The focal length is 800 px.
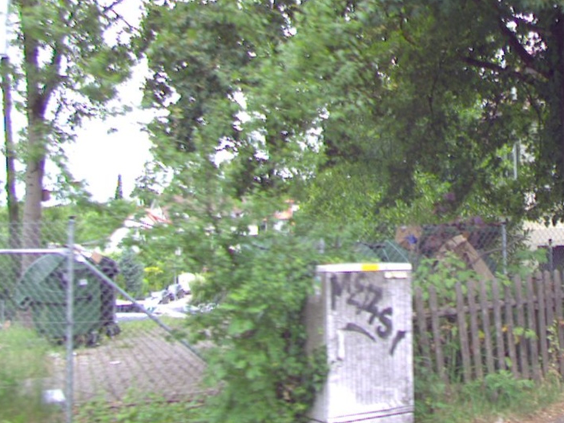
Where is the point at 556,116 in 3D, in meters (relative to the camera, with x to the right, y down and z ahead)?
(2.86, -0.96, 7.99)

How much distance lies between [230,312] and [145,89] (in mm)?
1359

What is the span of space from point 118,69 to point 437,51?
5.62 meters

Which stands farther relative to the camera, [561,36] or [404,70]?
[404,70]

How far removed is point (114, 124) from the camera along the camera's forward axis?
4623mm

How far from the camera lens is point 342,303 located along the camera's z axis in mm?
4517

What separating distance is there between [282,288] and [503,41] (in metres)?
4.29

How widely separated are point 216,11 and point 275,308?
1.70 meters

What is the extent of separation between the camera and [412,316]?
5.50 metres

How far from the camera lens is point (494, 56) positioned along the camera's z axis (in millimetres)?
11028

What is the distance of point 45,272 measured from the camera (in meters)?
6.39

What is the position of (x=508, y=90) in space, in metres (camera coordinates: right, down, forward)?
(3.20, -1.65, 10.91)

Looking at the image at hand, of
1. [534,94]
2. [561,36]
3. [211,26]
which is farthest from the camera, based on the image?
[534,94]

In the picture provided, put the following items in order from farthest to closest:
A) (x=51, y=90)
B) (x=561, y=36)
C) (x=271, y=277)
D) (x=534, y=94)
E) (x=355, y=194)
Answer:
(x=51, y=90) > (x=355, y=194) > (x=534, y=94) > (x=561, y=36) > (x=271, y=277)

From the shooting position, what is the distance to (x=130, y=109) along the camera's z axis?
4600 mm

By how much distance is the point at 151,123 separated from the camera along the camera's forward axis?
15.3 ft

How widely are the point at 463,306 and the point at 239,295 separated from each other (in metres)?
2.13

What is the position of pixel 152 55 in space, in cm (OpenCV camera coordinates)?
(-128, -153, 836)

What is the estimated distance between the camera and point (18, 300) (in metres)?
12.1

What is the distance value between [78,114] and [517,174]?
43.8ft

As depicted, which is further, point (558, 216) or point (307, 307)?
point (558, 216)

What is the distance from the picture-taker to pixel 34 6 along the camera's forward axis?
184 inches
